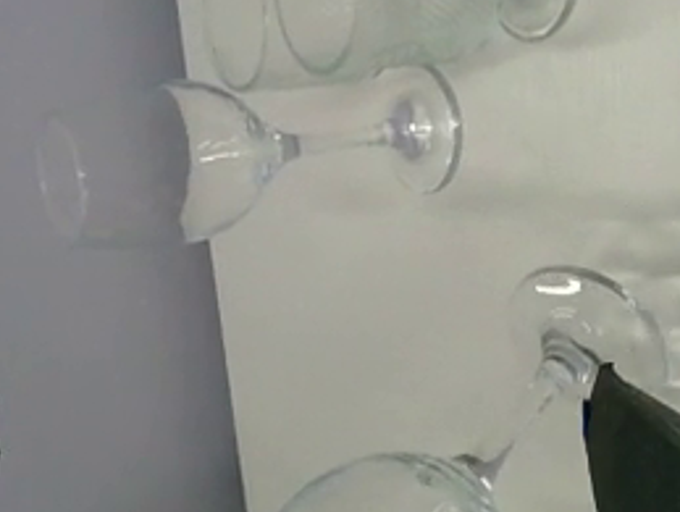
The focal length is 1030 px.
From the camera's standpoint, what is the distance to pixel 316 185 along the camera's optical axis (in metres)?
0.667

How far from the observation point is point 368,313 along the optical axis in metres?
0.638

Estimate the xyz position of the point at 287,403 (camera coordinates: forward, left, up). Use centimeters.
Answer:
(76.1, 3.9, -10.8)

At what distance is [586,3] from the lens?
0.436 m

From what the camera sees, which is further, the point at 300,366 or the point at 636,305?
the point at 300,366

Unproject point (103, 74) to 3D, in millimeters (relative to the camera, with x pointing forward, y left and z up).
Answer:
(839, 192, 147)

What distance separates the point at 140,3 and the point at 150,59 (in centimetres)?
4.5

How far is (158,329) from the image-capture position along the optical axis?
0.878 m

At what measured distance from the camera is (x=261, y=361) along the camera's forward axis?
2.593 ft

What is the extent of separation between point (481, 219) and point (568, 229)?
0.205ft

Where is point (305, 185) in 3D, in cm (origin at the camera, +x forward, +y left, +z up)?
(67.8, 2.3, 4.6)

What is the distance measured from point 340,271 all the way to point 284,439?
0.180 meters

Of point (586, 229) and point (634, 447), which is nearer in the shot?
point (634, 447)

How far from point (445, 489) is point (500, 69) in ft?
0.810

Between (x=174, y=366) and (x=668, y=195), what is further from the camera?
(x=174, y=366)

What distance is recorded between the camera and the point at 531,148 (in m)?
0.483

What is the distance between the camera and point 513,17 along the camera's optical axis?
0.476m

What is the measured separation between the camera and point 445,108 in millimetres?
529

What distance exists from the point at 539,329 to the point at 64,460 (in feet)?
1.620

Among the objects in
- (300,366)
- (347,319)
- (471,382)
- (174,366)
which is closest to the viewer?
(471,382)

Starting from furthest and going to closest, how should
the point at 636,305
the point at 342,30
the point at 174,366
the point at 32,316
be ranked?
the point at 174,366
the point at 32,316
the point at 636,305
the point at 342,30

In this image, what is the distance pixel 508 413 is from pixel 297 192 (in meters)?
0.232

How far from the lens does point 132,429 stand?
87.3 cm
